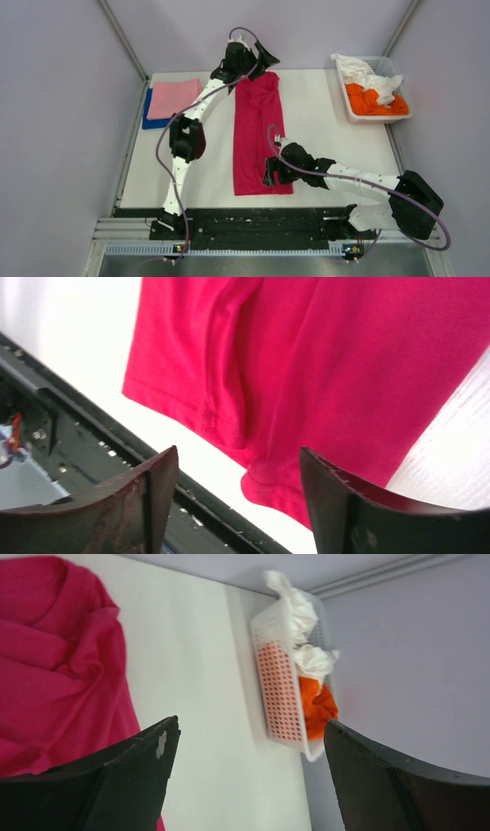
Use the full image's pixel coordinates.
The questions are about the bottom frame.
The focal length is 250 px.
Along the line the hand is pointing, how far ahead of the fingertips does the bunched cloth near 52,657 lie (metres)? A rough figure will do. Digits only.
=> 0.11
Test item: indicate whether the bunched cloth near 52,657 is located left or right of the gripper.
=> left
